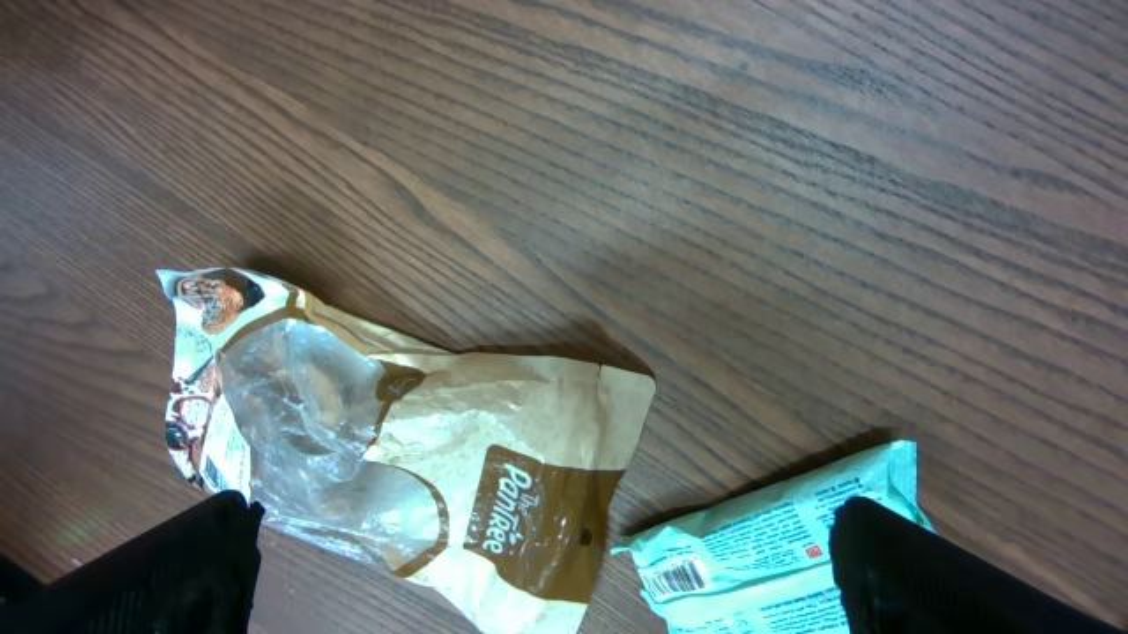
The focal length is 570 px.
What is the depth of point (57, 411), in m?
0.338
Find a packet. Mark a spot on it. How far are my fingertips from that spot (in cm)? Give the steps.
Where the fingertips would meet: pixel (557, 524), depth ≈ 9.5 cm
Packet: pixel (429, 458), depth ≈ 24.3 cm
Forward = object depth − fingertip depth = 24.3 − 9.5 = 14.8 cm
Right of the fingertips ≈ -5.5 cm
Down from the fingertips ≈ 2.7 cm
Total distance = √(forward² + right² + down²) = √(14.8² + (-5.5)² + 2.7²) = 16.0 cm
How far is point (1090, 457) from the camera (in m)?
0.210
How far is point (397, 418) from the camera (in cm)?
23.5
